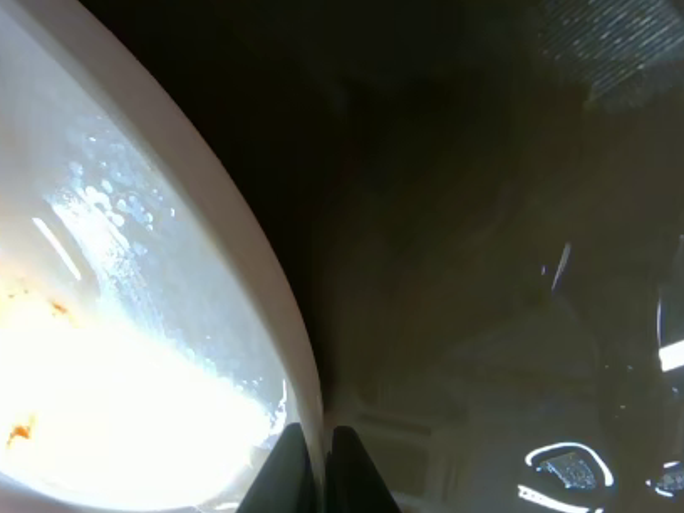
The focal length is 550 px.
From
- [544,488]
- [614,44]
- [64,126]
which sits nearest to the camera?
[614,44]

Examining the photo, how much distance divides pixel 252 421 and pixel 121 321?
32mm

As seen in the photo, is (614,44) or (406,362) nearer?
(614,44)

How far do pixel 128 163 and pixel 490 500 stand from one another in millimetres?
96

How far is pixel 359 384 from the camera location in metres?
0.103

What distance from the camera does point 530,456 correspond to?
10.3 cm

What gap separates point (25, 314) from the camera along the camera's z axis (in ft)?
0.371

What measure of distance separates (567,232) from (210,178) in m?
0.053

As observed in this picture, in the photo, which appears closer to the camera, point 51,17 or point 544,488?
point 51,17

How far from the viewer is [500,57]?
0.066 metres

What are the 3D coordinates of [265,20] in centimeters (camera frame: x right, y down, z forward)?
(-1.0, -3.1, 7.1)

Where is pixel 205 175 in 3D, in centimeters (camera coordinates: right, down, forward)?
(-2.1, -1.3, 8.3)

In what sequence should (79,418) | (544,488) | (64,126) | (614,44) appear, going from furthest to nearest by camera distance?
1. (79,418)
2. (544,488)
3. (64,126)
4. (614,44)

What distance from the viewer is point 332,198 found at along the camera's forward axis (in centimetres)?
8.3

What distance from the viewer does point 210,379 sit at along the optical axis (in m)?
0.106

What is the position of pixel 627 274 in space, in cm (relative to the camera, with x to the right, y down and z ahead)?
(4.0, 0.2, 7.7)

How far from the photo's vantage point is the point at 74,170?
88 mm

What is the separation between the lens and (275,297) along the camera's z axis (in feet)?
0.307

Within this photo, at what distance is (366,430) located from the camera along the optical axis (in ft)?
0.362

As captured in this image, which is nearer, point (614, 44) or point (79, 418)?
point (614, 44)

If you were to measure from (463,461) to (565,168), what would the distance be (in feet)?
0.211

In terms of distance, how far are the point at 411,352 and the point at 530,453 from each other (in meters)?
0.031

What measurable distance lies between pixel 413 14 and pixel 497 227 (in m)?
0.031
